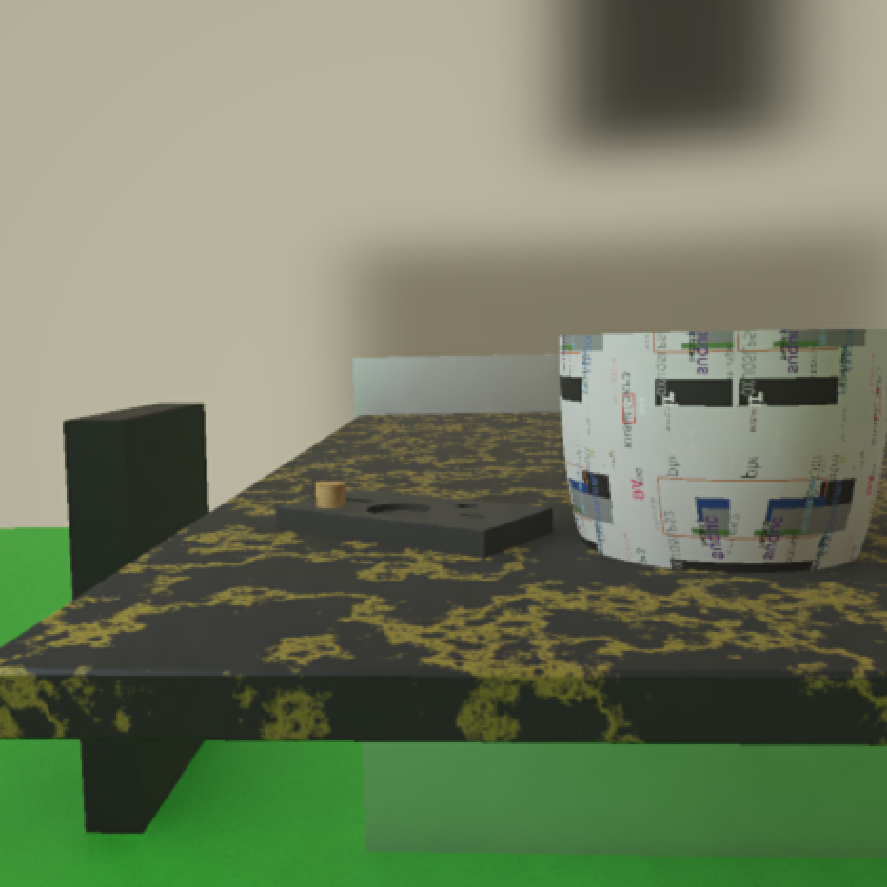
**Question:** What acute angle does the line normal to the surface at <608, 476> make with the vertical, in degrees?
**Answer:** 82

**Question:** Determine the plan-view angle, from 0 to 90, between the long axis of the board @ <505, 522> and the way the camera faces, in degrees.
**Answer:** 56

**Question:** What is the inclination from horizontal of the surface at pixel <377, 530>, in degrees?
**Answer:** 89

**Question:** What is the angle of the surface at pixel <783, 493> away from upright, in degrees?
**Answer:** 7

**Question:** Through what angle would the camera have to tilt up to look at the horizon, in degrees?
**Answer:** 6

